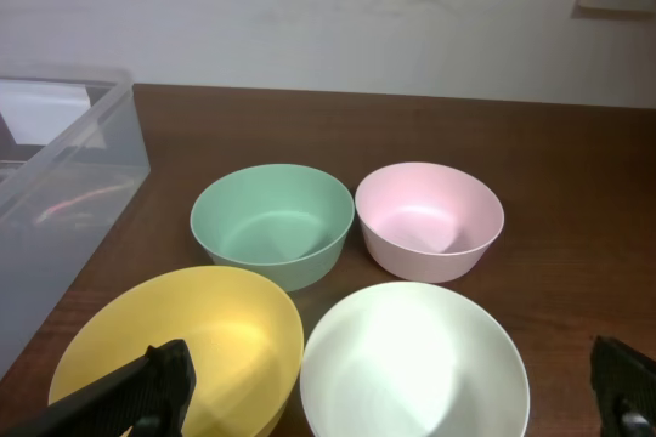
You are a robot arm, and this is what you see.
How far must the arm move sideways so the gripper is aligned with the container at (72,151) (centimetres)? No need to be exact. Left 22 centimetres
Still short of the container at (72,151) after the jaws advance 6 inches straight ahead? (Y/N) Y
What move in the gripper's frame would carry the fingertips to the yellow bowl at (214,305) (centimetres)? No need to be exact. Left 11 centimetres / down 8 centimetres / forward 13 centimetres
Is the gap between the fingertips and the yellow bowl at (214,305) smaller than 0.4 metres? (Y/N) Y
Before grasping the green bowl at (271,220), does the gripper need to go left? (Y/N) Y
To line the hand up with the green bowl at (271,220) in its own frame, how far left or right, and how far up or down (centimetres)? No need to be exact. Left 10 centimetres / down 8 centimetres
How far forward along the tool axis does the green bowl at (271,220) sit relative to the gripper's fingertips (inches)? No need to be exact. Around 10 inches
